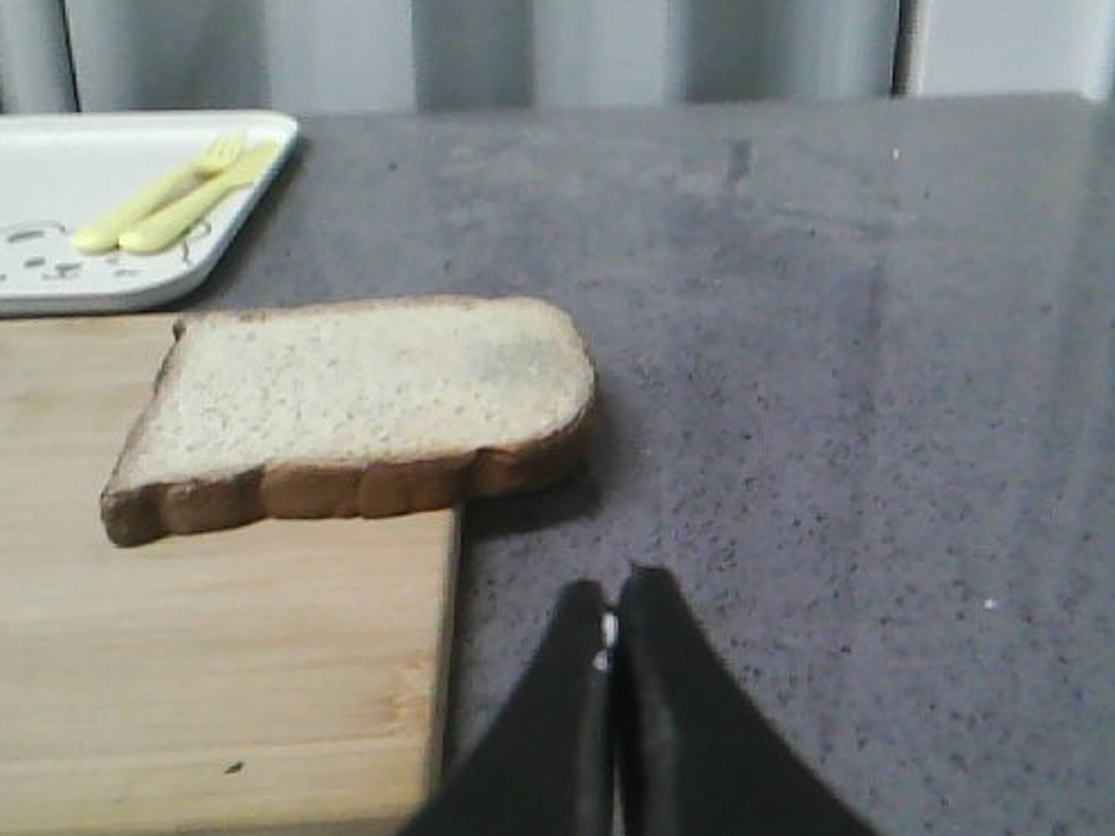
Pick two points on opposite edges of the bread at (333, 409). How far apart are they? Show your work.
Physical size ≈ 13.9 cm
Edges: (129, 434), (595, 379)
Size in the image = √((595 − 129)² + (434 − 379)²) = 469 px
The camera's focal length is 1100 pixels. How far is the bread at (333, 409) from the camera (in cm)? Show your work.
Depth = focal length × physical size / size in the image = 1100 × 13.9 / 469 = 32.6 cm
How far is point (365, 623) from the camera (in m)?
0.277
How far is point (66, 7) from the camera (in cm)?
71.7
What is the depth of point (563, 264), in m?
0.512
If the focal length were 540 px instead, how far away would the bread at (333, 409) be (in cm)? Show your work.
Depth = focal length × physical size / size in the image = 540 × 13.9 / 469 = 16.0 cm
